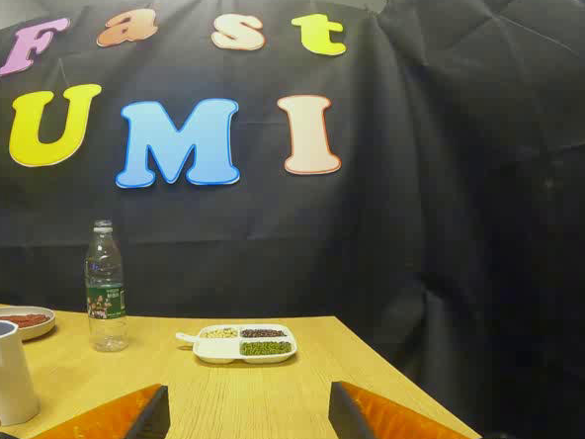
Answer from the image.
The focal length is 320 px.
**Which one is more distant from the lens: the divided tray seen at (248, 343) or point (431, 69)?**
The more distant is point (431, 69).

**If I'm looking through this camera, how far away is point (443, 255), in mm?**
Somewhere near 808 mm.

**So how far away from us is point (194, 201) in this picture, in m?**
The camera is 0.809 m from point (194, 201).

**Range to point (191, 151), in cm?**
That's 82.6 cm.

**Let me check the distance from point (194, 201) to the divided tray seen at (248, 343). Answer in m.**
0.488 m or so.

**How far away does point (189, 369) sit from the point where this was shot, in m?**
The camera is 0.383 m from point (189, 369).

